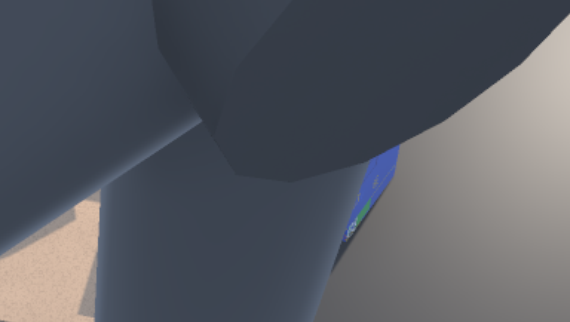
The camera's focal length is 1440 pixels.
### Range to the spot at x=76, y=264?
I'd say 1.022 m.

### How far is the spot at x=3, y=218 from where the picture was taken?
Approximately 0.295 m.

### Let me know the depth of the spot at x=382, y=161.
Depth: 0.992 m.

### Please report the distance between the lens and the spot at x=33, y=242.
1.029 m, roughly.

